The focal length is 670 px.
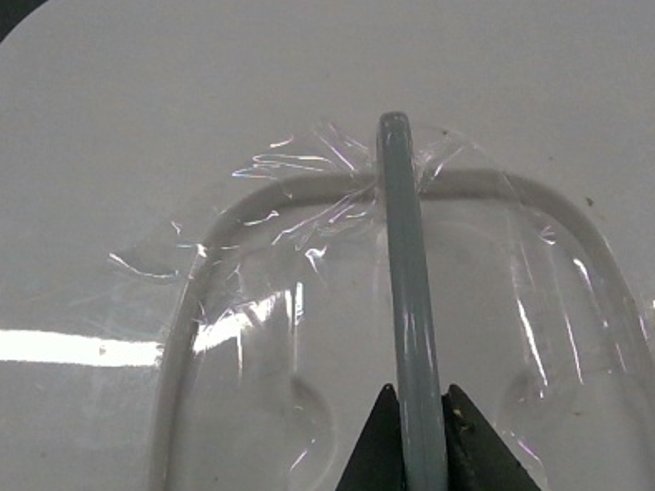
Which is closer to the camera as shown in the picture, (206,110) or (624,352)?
(624,352)

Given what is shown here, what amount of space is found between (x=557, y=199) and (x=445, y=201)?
2.5 cm

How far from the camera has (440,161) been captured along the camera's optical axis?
15.5 centimetres

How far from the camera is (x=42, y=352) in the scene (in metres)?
0.13

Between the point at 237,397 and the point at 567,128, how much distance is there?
10.0 centimetres

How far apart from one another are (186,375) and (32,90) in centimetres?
9.5

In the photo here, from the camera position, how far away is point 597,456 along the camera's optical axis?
0.382 feet

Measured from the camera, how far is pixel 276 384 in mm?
129

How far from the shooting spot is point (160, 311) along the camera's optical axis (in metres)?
0.14

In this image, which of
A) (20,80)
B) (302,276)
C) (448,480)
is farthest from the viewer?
(20,80)

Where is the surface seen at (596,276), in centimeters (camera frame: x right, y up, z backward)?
(5.6, -0.6, -13.6)

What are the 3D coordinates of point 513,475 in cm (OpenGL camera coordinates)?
(2.1, -2.6, -7.4)

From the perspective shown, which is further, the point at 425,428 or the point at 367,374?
the point at 367,374

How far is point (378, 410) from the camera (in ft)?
0.29

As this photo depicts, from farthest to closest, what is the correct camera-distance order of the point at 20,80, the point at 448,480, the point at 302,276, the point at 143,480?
the point at 20,80, the point at 302,276, the point at 143,480, the point at 448,480

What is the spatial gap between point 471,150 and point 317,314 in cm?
5.6

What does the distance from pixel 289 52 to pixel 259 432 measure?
0.339 ft

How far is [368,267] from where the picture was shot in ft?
0.47

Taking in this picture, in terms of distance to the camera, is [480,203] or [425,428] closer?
[425,428]

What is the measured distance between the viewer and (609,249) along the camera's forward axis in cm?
13.8

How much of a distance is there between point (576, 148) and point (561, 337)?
51 millimetres

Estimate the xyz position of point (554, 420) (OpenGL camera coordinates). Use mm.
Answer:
(42, -33, -121)

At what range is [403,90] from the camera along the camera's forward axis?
0.555 feet
